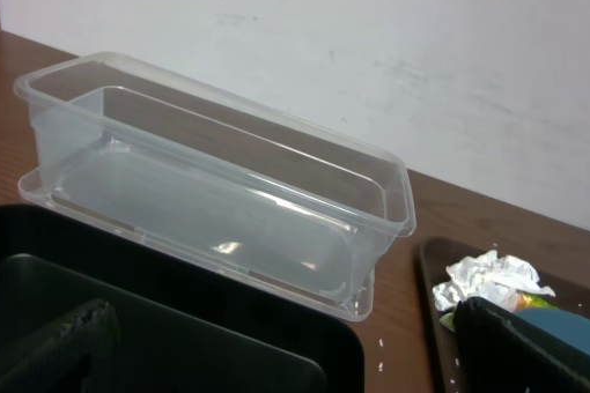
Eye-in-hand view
Input: How far across, left or right, is the black tray @ (x=216, y=336) from the jaws?
Output: Roughly 4.8 cm left for the black tray @ (x=216, y=336).
Input: How far ahead of the fingertips, along the gripper's axis, is the black tray @ (x=216, y=336)?
Output: 12.3 cm or so.
Input: What vertical correction in the tool frame aligns the tool tip with the black tray @ (x=216, y=336)?
Output: 14.4 cm down.
